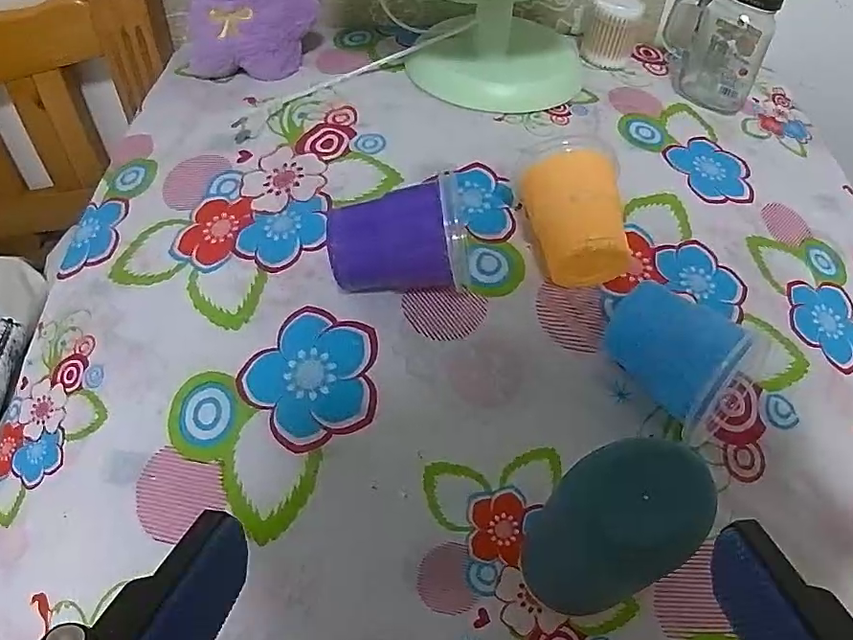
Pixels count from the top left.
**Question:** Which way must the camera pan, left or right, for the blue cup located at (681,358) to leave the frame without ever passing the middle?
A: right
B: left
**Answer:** B

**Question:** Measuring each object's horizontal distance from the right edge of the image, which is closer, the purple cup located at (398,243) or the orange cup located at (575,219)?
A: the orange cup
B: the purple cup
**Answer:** A

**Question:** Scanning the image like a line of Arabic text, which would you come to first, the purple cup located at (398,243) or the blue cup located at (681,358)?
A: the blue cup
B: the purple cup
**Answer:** A

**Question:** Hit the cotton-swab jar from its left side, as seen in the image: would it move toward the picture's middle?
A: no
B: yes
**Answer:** A

